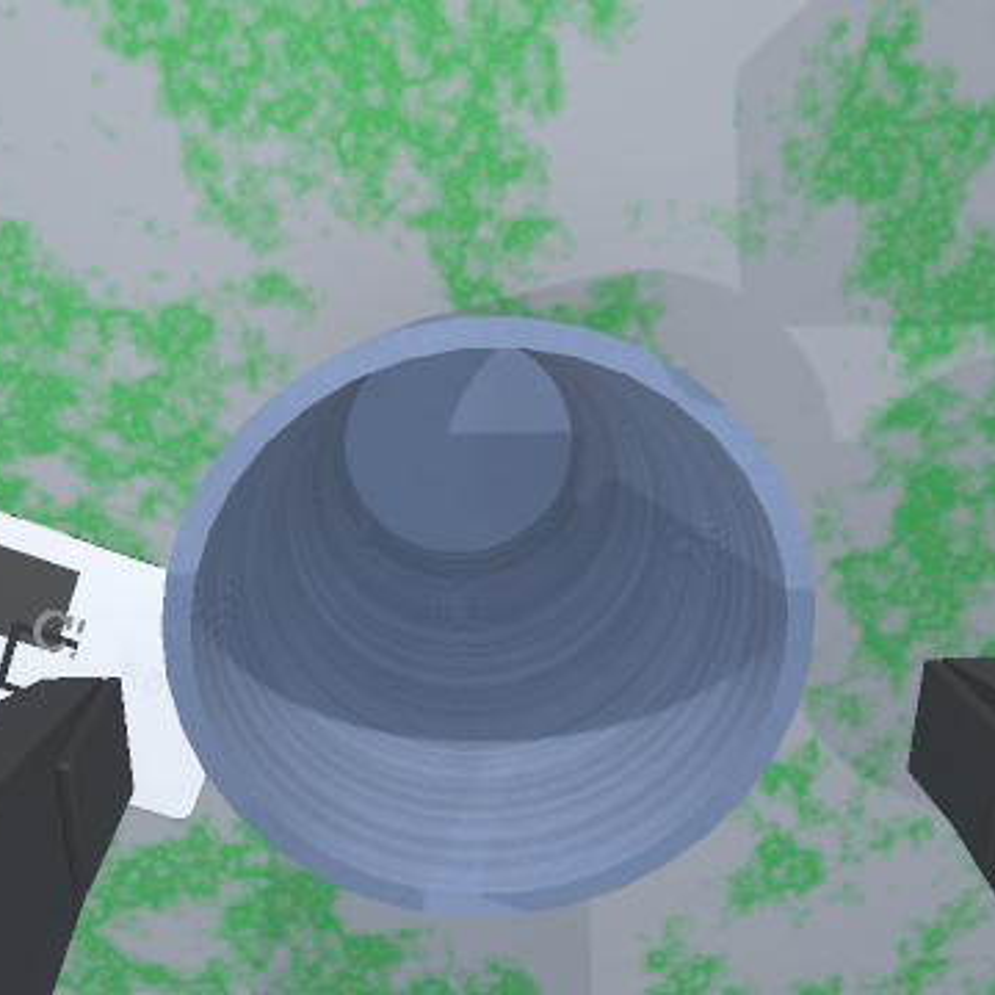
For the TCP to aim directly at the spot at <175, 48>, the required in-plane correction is 51 millimetres left and 70 millimetres up.
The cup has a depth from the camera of 175 millimetres.
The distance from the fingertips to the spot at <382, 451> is 100 millimetres.
